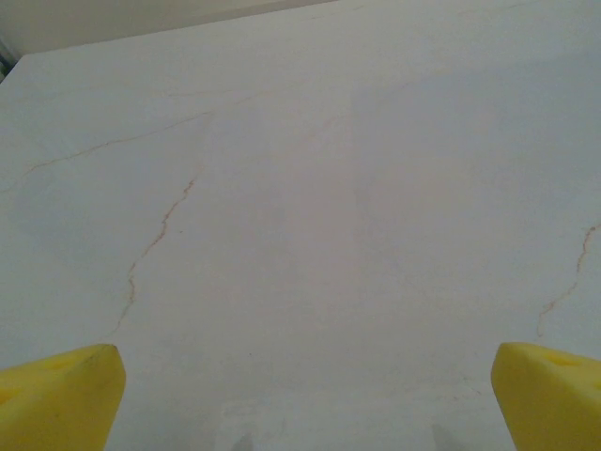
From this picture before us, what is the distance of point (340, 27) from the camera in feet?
1.034

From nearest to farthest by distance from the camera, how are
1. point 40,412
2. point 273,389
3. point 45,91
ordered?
1. point 40,412
2. point 273,389
3. point 45,91

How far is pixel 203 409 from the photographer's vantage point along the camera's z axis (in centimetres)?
14.2

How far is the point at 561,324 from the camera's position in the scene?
143 millimetres

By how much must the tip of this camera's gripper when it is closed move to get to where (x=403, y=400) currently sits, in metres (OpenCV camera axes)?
(0.036, 0.030, 0.041)

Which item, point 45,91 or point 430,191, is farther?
point 45,91

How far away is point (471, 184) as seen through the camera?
0.192 metres

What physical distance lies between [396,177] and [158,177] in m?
0.144

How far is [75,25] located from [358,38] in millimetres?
302

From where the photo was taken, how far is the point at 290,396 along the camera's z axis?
14.1 centimetres

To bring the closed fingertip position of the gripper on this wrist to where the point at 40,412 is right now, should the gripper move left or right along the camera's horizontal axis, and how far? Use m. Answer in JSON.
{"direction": "left", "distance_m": 0.049}

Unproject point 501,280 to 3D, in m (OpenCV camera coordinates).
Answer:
(0.086, 0.024, 0.157)

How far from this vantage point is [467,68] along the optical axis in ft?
0.836

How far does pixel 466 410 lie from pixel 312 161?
0.146 meters

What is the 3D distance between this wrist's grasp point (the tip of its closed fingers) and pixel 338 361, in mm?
58

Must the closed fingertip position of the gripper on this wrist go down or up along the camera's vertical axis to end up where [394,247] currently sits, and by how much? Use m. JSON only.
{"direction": "up", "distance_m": 0.024}

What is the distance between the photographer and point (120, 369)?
3.74 inches

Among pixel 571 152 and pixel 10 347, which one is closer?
pixel 10 347

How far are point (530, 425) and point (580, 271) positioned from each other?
0.344 feet

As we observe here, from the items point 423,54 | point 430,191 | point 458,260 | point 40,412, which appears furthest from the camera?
point 423,54

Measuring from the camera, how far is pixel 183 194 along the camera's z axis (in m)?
0.216

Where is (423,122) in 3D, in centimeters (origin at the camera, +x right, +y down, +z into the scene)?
(7.6, -6.3, 22.6)

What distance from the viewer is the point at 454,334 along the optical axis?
146 millimetres

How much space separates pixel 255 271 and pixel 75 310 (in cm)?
9.0

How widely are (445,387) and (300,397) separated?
0.178 feet

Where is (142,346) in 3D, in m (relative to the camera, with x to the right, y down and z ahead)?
(-0.070, 0.053, 0.161)
